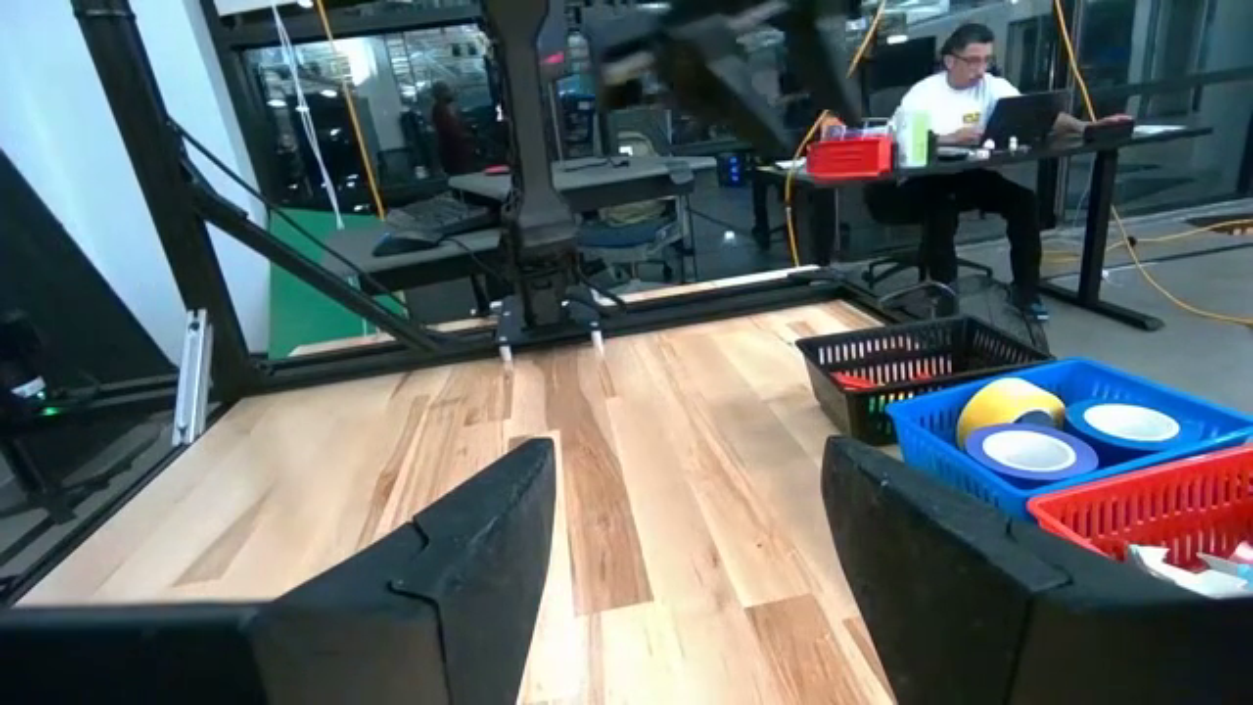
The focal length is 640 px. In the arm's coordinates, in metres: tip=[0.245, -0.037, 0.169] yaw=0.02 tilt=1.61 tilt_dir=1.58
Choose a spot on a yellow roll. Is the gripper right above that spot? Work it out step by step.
Yellow roll: pixel (1011, 402)
Going straight down, the gripper lands: below the picture
Offset right in the picture ≈ 0.201 m
Offset up in the picture ≈ 0.253 m
Picture right, in the arm's axes = (cos(yaw), sin(yaw)) = (cos(0.02), sin(0.02)) = (1.000, 0.020)
Picture up, in the arm's axes = (-sin(yaw), cos(yaw)) = (-0.020, 1.000)
Move = offset right * picture right + offset up * picture up = 0.201 * (1.000, 0.020) + 0.253 * (-0.020, 1.000) = (0.196, 0.257) m
Target = tip + move = (0.245, -0.037) + (0.196, 0.257) = (0.441, 0.220) m
Distance to move = sqrt(0.196^2 + 0.257^2) = 0.323 m
Lined up (within 0.02 m)? 0.323 >= 0.02, so no
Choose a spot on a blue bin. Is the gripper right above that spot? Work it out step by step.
Blue bin: pixel (1077, 378)
Going straight down, the gripper lands: below the picture
Offset right in the picture ≈ 0.268 m
Offset up in the picture ≈ 0.293 m
Picture right, in the arm's axes = (cos(yaw), sin(yaw)) = (cos(0.02), sin(0.02)) = (1.000, 0.020)
Picture up, in the arm's axes = (-sin(yaw), cos(yaw)) = (-0.020, 1.000)
Move = offset right * picture right + offset up * picture up = 0.268 * (1.000, 0.020) + 0.293 * (-0.020, 1.000) = (0.262, 0.298) m
Target = tip + move = (0.245, -0.037) + (0.262, 0.298) = (0.507, 0.261) m
Distance to move = sqrt(0.262^2 + 0.298^2) = 0.397 m
Lined up (within 0.02 m)? 0.397 >= 0.02, so no
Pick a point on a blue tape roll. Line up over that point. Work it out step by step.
Blue tape roll: pixel (1128, 431)
Going straight down, the gripper lands: below the picture
Offset right in the picture ≈ 0.246 m
Offset up in the picture ≈ 0.216 m
Picture right, in the arm's axes = (cos(yaw), sin(yaw)) = (cos(0.02), sin(0.02)) = (1.000, 0.020)
Picture up, in the arm's axes = (-sin(yaw), cos(yaw)) = (-0.020, 1.000)
Move = offset right * picture right + offset up * picture up = 0.246 * (1.000, 0.020) + 0.216 * (-0.020, 1.000) = (0.242, 0.221) m
Target = tip + move = (0.245, -0.037) + (0.242, 0.221) = (0.487, 0.184) m
Distance to move = sqrt(0.242^2 + 0.221^2) = 0.328 m
Already lined up (within 0.02 m)? 0.328 >= 0.02, so no
